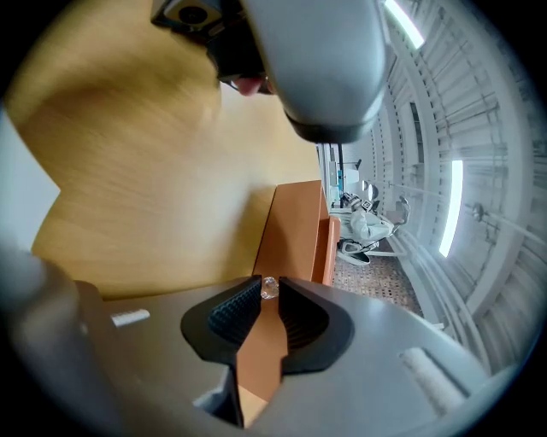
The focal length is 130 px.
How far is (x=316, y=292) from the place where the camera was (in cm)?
7.5

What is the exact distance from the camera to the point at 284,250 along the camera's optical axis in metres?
0.14

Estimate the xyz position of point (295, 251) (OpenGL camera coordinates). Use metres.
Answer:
(0.022, -0.037, -0.134)

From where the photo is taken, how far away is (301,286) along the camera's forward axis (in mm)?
86

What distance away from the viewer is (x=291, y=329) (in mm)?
83

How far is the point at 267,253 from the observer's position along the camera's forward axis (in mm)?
141

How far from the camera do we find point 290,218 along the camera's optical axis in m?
0.15

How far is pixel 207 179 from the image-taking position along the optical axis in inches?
3.46

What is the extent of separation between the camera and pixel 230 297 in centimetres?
6.9

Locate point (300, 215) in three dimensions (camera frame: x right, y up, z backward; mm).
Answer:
(30, 2, -148)

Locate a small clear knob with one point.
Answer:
(269, 289)
